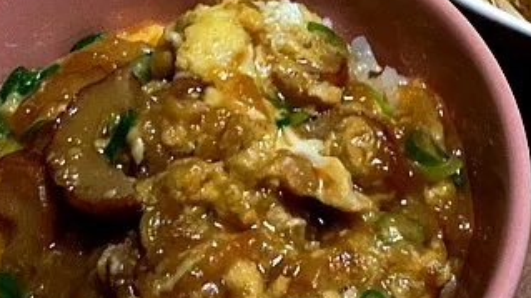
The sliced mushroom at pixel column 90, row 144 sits 318 millimetres from the camera.
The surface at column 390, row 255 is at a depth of 312 millimetres.
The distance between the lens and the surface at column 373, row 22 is 350 millimetres.
